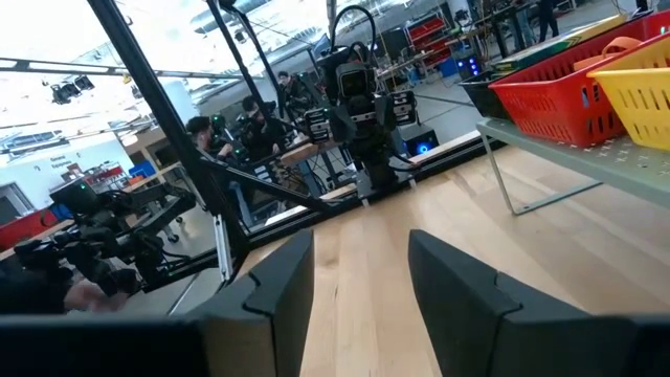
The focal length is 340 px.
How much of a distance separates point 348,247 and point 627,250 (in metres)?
0.374

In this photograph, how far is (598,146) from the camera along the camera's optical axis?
24.5 centimetres

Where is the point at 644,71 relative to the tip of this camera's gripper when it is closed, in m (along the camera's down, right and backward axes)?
(-0.079, 0.153, -0.069)

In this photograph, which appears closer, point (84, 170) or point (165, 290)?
point (165, 290)

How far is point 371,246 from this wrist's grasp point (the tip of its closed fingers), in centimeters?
45.9

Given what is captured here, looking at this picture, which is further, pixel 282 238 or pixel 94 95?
pixel 94 95

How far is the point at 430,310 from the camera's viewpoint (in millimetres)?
89

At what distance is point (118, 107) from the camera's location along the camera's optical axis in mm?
4519

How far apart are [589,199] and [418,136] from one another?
232.0 cm

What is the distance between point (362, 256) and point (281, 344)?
1.595ft

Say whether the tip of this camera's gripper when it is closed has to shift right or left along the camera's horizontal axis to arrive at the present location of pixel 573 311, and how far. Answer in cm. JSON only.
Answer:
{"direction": "right", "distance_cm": 3.2}

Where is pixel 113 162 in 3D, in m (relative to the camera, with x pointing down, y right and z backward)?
(-0.323, -2.976, -4.552)

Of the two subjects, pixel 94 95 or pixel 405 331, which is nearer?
pixel 405 331

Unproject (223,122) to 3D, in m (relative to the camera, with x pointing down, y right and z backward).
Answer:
(-0.442, -0.755, -2.317)

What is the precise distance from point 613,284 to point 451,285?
0.320m

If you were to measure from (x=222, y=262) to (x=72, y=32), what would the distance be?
4.626 meters

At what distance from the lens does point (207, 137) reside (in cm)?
240.8

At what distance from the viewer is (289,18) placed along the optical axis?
14.577 feet

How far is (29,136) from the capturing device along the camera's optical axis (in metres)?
4.084

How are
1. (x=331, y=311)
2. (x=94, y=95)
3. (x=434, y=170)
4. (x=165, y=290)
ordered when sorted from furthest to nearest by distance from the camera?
(x=94, y=95)
(x=165, y=290)
(x=434, y=170)
(x=331, y=311)

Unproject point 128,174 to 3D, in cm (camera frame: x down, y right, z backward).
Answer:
(-16.9, -280.8, -460.6)

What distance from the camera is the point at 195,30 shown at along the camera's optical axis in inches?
172.66

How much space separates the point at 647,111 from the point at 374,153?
0.535m

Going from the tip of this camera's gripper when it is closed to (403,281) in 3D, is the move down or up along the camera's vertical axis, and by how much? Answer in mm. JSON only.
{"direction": "down", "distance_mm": 102}

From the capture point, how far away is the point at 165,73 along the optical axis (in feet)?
14.432

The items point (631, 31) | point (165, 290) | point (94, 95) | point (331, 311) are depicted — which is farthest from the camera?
point (94, 95)

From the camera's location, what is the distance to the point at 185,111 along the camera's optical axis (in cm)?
453.9
